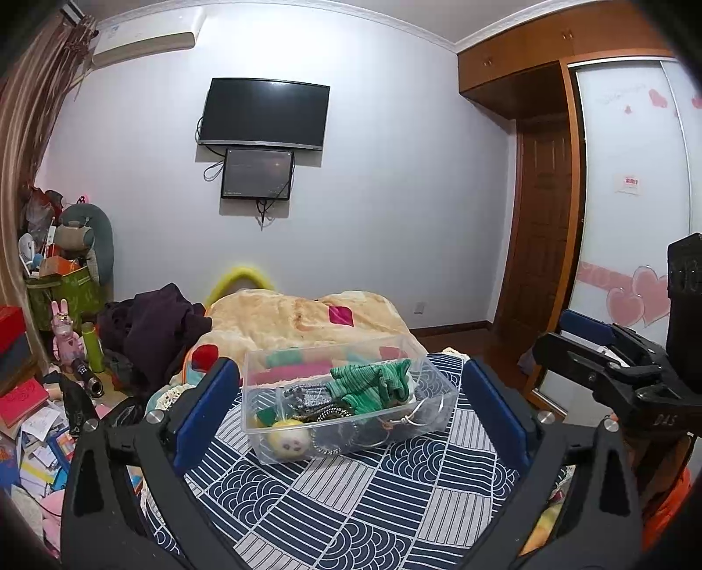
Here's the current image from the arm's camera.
1. Point to the navy patterned cloth, then give the depth in centimeters.
column 351, row 504, 21 cm
2. Estimate the camera's range to the point at column 273, row 104. No need to be exact.
125 cm
3. The point at column 499, row 326 and the point at column 142, row 409: which of them is farther from the lens?
the point at column 499, row 326
